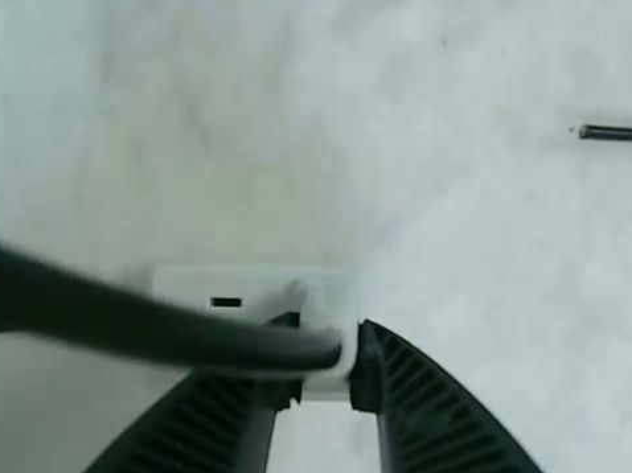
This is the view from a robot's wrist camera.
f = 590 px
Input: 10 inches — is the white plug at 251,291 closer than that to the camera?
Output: yes
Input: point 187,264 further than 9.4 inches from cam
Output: no
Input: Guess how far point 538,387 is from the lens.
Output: 5.3 inches
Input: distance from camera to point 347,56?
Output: 5.5 inches
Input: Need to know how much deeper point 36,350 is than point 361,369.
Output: 1.0 inches
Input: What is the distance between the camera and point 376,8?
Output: 5.5 inches
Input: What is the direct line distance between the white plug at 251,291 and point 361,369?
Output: 1.4 inches
